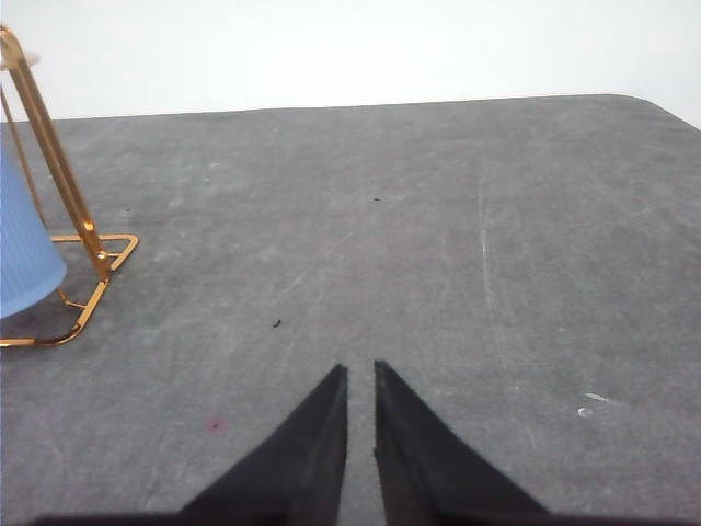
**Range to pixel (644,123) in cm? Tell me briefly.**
It's about 57.3 cm away.

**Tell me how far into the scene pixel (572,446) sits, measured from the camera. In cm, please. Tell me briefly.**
Close to 22.9 cm.

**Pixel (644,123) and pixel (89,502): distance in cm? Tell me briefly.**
I'd say 62.9 cm.

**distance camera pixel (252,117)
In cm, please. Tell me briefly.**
Approximately 64.6 cm.

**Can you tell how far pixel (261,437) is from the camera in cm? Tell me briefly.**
Close to 23.9 cm.

